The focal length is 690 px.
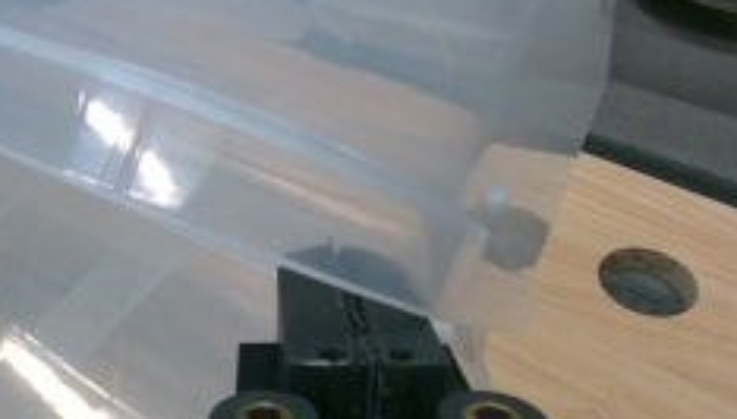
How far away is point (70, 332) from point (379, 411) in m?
0.293

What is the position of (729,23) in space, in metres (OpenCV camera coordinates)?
(0.845, -0.435, 1.789)

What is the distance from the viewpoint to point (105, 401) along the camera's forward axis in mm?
307

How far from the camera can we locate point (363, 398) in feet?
0.274

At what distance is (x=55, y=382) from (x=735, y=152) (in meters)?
1.417

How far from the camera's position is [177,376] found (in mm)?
317

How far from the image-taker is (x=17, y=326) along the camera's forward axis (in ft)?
1.084

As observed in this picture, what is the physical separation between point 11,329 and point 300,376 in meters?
0.306

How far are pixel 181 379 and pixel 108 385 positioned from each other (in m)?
0.035

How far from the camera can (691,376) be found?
0.341 meters

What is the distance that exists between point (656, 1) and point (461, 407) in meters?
2.001

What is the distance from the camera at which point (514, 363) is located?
343mm

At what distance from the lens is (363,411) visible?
8.3cm

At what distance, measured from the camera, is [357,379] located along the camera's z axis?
0.273 feet

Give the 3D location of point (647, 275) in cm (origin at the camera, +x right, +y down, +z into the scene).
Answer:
(14.8, 3.7, 38.9)

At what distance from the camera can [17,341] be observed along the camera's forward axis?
32.5 centimetres

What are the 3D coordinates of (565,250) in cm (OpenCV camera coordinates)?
(10.8, 2.4, 40.1)

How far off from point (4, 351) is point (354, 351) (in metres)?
0.301
